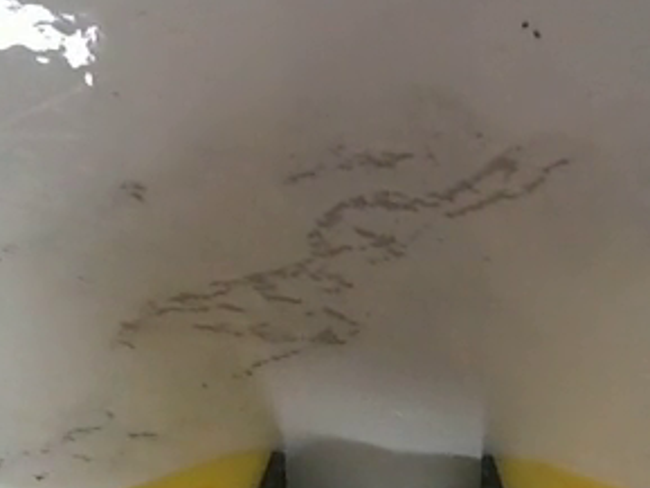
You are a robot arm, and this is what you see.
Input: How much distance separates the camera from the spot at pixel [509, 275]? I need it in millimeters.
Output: Around 75 mm.
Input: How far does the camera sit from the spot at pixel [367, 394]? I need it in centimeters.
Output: Around 8.5 cm.
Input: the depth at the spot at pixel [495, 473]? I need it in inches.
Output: Around 3.4 in.
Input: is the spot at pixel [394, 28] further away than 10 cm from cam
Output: No.
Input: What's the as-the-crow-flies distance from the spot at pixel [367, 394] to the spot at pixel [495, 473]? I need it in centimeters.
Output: Around 1.4 cm.
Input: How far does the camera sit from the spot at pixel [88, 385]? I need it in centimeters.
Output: Around 8.7 cm.
